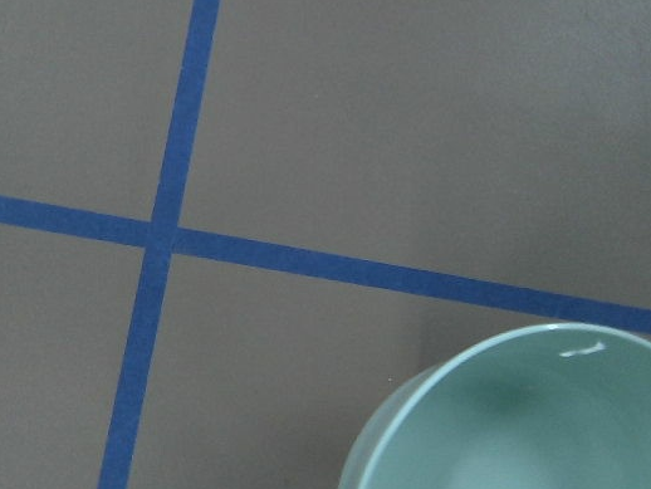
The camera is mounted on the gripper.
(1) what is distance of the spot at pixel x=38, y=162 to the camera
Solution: Around 0.213 meters
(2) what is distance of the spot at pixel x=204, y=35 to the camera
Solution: Around 0.227 meters
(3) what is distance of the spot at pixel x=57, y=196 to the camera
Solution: Around 0.213 meters
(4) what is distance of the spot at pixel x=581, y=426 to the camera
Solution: Around 0.211 meters
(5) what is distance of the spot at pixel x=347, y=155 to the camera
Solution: Around 0.233 meters
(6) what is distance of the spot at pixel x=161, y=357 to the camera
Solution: Around 0.215 meters
